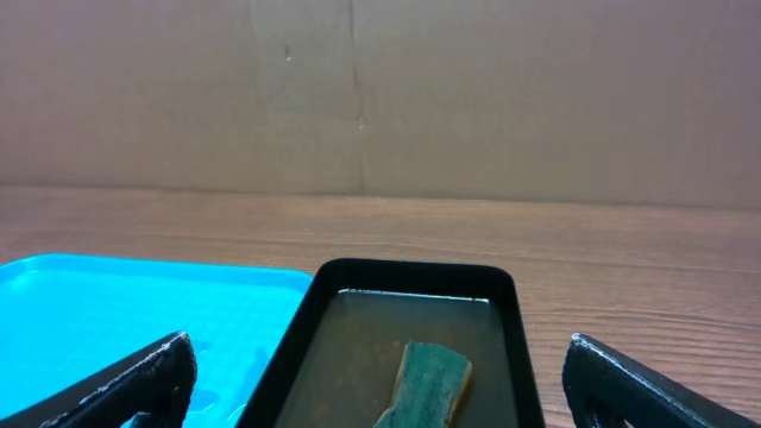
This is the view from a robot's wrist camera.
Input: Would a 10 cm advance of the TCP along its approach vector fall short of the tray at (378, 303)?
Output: Yep.
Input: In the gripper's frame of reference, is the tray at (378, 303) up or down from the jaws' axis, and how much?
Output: 17.4 cm down.
